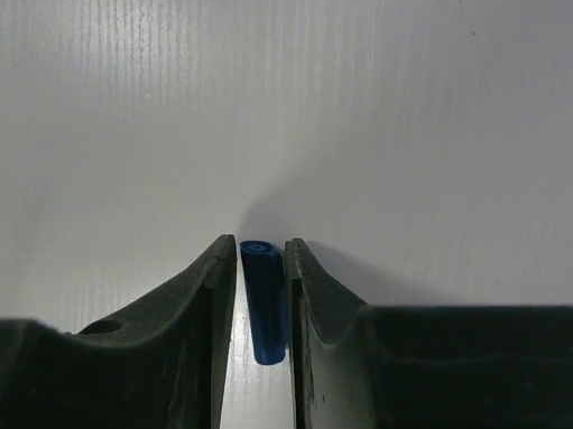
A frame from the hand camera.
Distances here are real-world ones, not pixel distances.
the spot at [268, 64]–the spot at [61, 394] distance	127 millimeters.
measured distance the spot at [84, 103] to the spot at [246, 291]	92 millimeters.
the spot at [268, 64] depth	144 millimeters.
depth at the spot at [21, 133]	169 millimeters.
the spot at [84, 103] distance from lens	161 millimeters.
straight-line distance the spot at [21, 133] to the spot at [339, 44]	127 millimeters.
